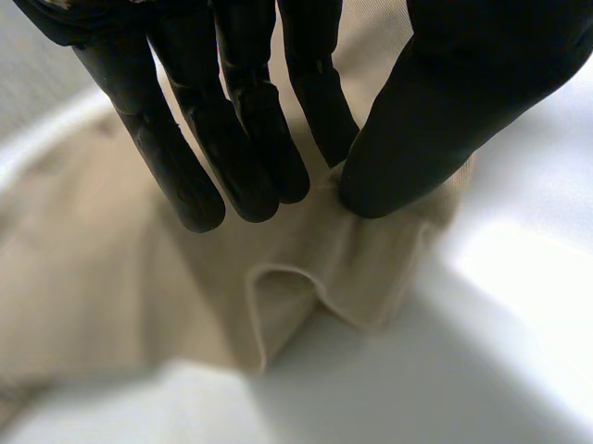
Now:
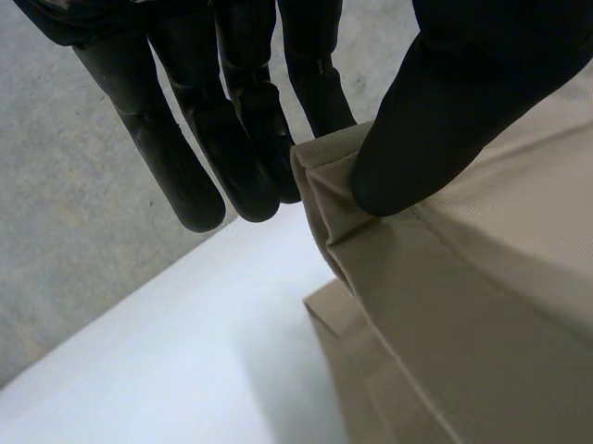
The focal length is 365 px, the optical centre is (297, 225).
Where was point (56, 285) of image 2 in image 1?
out of view
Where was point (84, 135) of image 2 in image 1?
out of view
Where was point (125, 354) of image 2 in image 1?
[9, 159]
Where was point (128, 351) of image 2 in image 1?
[12, 157]
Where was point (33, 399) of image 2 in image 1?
out of view
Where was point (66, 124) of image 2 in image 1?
out of view
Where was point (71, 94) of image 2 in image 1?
out of view
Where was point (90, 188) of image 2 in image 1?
out of view
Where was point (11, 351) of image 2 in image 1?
out of view
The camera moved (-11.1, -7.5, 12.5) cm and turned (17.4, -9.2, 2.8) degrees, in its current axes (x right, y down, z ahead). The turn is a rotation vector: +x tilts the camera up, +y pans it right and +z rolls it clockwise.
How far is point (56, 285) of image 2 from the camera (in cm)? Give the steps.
Match in image 1: out of view, so can't triangulate
Depth ≈ 58.8 cm
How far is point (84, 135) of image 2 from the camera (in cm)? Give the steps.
Match in image 1: out of view, so can't triangulate
Depth ≈ 56.4 cm
